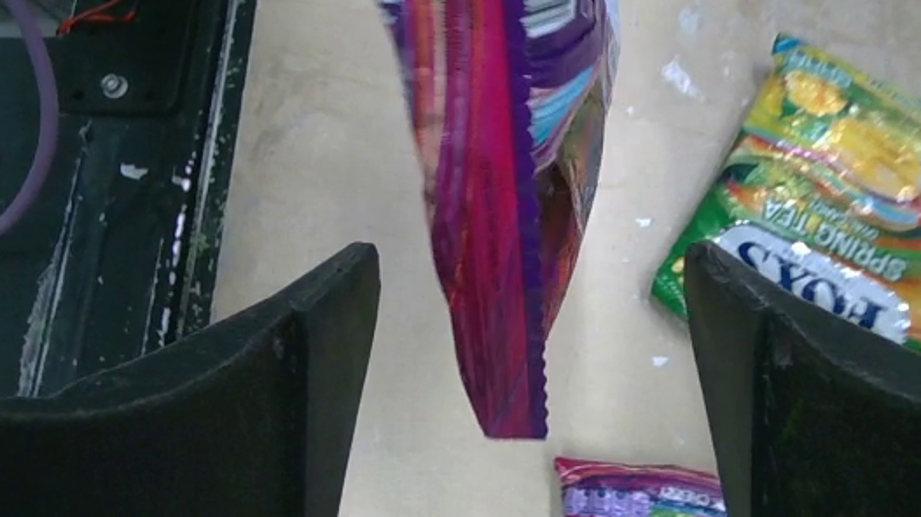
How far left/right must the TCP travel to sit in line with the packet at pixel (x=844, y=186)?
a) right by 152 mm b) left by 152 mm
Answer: a)
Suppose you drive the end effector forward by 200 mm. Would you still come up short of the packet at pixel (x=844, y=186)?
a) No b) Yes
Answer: a)
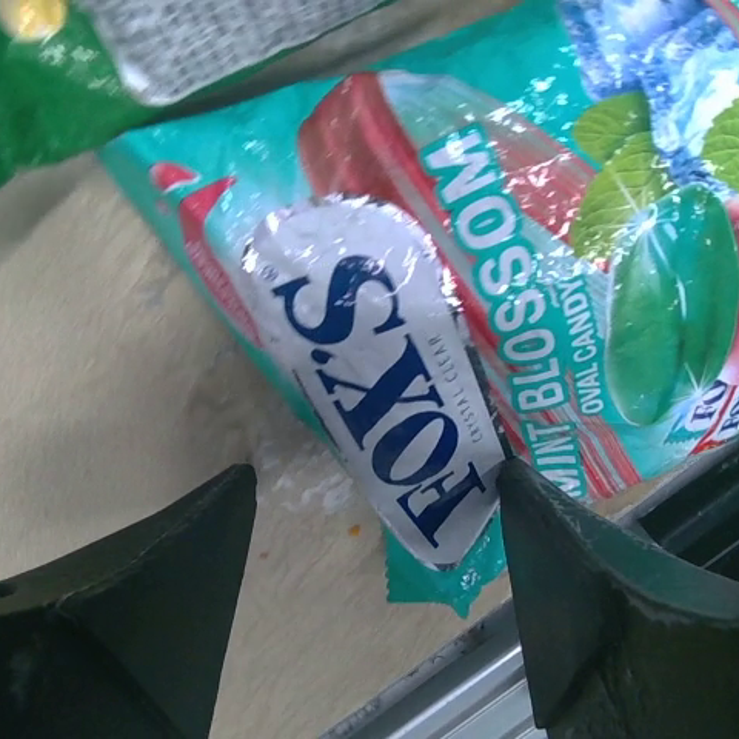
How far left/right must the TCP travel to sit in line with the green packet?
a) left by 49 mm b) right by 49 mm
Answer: a)
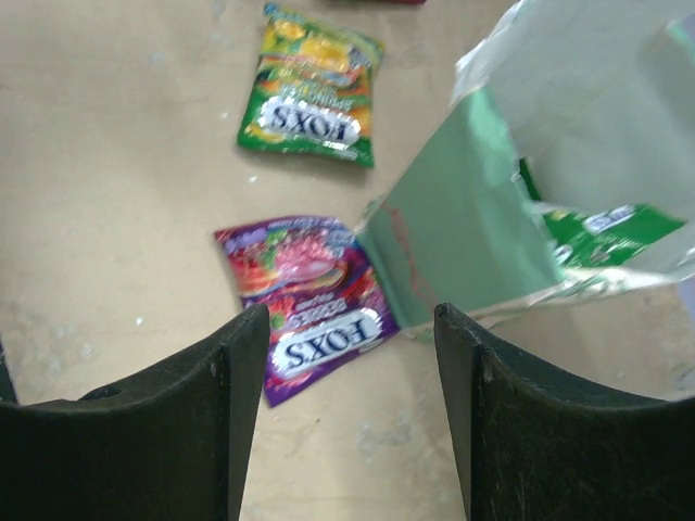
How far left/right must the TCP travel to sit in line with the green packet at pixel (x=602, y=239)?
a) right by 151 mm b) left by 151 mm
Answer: a)
